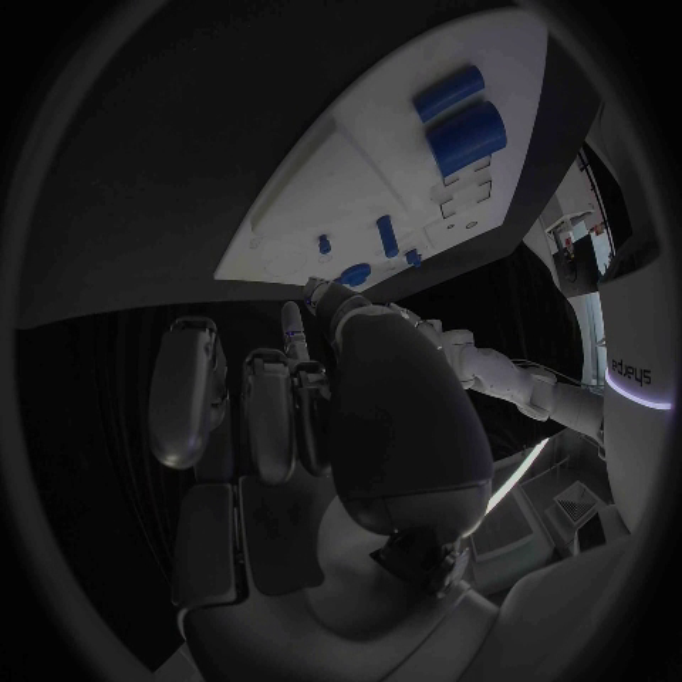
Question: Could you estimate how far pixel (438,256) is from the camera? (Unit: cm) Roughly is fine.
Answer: 41 cm from the camera.

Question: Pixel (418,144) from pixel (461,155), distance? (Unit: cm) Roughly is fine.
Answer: Roughly 4 cm.

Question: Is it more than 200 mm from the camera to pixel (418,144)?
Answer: Nope.

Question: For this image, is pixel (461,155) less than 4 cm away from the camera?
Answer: Nope.

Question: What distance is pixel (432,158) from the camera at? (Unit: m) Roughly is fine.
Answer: 0.13 m from the camera.

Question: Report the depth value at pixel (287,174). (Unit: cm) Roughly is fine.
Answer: I'd estimate 12 cm.

